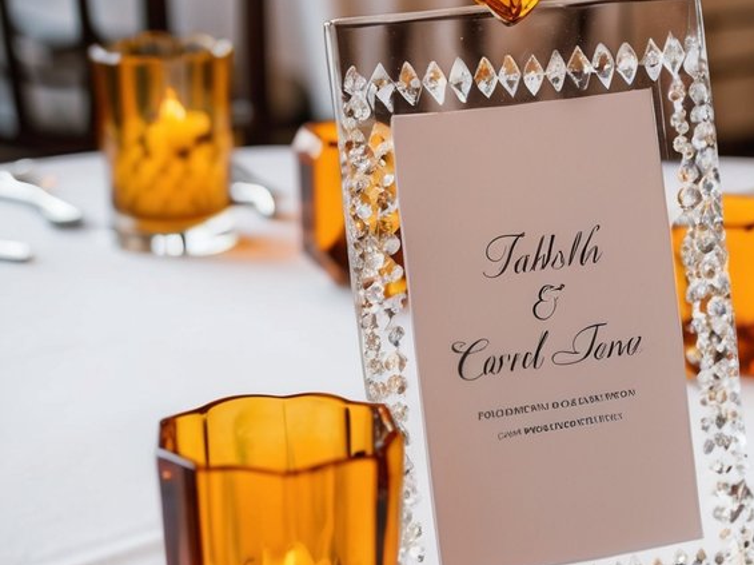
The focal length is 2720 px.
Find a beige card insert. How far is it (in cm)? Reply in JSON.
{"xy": [543, 334], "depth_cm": 76.1}
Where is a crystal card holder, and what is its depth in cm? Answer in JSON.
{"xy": [381, 283], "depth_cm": 74.7}
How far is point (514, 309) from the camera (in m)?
0.76
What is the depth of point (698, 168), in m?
0.79
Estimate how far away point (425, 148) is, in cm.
74.9
